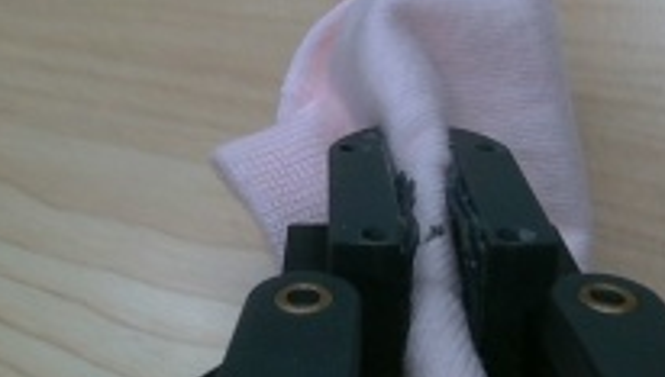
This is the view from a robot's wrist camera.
<question>What distance separates the pink sock located at x=450, y=56 from the camera?</question>
<answer>Close to 12 cm.</answer>
